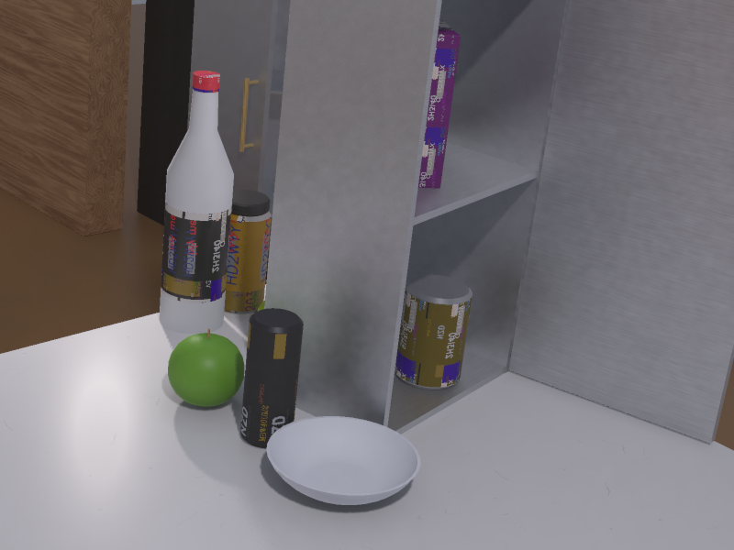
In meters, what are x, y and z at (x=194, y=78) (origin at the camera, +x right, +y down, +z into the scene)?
(-0.191, -0.217, 1.488)

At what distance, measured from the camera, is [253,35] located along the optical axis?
2.877 meters

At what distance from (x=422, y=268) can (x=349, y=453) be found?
32.9 centimetres

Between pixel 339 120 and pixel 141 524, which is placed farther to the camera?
pixel 339 120

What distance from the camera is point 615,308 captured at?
1.471m

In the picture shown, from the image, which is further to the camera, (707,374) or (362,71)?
(707,374)

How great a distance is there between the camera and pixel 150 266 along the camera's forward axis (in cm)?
364.4

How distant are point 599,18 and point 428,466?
0.491 m

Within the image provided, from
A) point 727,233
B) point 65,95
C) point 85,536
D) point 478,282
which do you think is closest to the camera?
point 85,536

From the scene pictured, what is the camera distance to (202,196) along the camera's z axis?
1.509 metres

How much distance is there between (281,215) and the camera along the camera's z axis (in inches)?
54.29

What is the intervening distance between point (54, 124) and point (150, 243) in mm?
426

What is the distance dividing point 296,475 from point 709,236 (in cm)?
49.0

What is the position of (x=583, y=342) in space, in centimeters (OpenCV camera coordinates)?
(24.2, 7.5, 150.4)

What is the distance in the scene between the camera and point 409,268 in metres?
1.612

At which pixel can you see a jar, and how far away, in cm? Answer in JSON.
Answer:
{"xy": [248, 251], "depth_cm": 160.3}

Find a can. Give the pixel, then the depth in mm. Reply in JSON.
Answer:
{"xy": [433, 332], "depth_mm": 1458}

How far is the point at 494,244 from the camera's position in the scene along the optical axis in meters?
1.530

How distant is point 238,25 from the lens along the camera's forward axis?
290.8cm
